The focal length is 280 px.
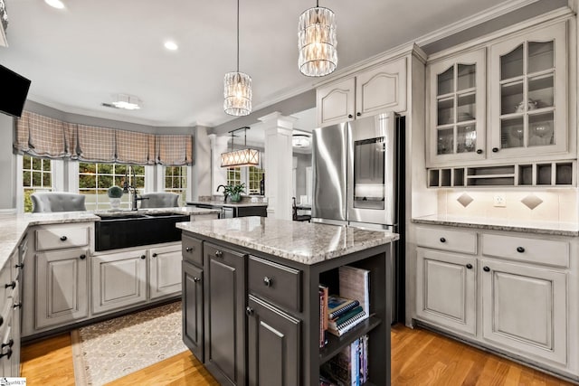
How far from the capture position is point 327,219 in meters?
2.80

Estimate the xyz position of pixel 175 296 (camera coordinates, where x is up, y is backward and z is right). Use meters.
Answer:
(-1.07, -2.87, -1.18)

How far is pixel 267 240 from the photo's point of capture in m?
1.30

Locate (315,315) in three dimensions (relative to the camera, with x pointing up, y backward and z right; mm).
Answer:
(-452, -1019, 95)

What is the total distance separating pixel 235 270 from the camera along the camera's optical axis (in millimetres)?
1361

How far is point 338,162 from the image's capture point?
2699mm

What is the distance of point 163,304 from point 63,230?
114 cm

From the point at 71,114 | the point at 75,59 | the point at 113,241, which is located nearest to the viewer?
the point at 113,241

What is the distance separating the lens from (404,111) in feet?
7.67

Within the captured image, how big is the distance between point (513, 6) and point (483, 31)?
219mm

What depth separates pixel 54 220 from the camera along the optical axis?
2176 millimetres

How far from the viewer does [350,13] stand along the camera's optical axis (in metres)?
2.21

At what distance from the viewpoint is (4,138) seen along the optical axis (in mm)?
3264

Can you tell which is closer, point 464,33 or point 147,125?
point 464,33

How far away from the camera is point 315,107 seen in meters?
3.81

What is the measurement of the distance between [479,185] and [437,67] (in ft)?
3.57

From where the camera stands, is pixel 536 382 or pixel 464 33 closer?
pixel 536 382

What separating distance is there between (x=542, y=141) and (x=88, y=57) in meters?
4.25

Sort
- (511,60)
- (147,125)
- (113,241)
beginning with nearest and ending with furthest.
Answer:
(511,60) → (113,241) → (147,125)

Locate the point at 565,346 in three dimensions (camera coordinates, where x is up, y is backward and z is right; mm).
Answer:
(-923, -1665, 1659)

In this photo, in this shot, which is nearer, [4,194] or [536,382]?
[536,382]

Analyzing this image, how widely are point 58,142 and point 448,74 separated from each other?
5559 millimetres

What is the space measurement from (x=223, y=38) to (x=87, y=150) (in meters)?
3.84
